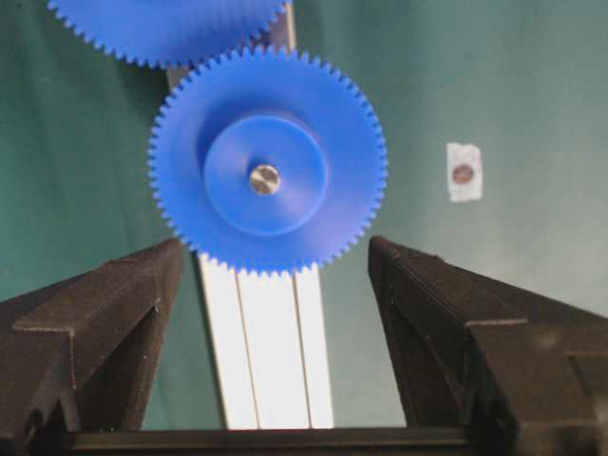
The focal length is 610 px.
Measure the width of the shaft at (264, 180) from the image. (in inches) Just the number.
0.4

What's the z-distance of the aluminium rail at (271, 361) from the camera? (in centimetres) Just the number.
36.6

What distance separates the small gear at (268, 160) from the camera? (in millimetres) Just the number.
212

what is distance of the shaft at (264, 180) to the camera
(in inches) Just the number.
8.3

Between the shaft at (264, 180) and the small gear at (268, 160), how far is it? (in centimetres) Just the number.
0.7

